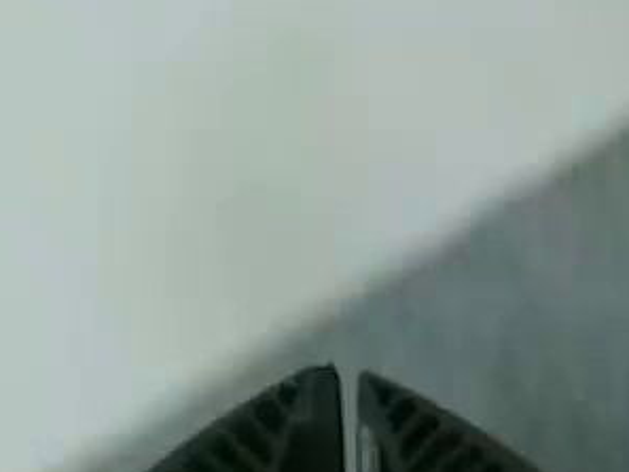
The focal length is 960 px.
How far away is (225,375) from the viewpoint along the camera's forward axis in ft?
1.397

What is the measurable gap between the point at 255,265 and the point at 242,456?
0.329 meters

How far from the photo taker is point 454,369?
39.8 cm

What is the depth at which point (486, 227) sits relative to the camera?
43.3 centimetres

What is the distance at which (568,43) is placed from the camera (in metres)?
0.488

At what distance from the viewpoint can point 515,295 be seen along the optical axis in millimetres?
413

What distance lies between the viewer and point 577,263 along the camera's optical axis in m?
0.417

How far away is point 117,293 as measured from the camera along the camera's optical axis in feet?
1.479

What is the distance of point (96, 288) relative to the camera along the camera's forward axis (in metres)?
0.452

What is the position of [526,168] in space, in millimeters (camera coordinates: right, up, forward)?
(100, 32, 449)

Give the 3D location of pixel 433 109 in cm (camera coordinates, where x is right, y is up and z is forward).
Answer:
(5.9, 6.3, 47.6)

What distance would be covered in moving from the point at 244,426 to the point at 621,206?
34.6 cm

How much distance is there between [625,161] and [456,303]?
110 mm

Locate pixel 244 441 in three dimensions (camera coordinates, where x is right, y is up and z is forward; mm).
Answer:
(-8, -25, 118)

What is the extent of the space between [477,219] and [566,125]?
7.0 centimetres

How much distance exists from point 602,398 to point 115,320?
219 millimetres

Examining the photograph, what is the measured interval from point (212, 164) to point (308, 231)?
60mm

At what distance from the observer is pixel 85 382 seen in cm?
45.0
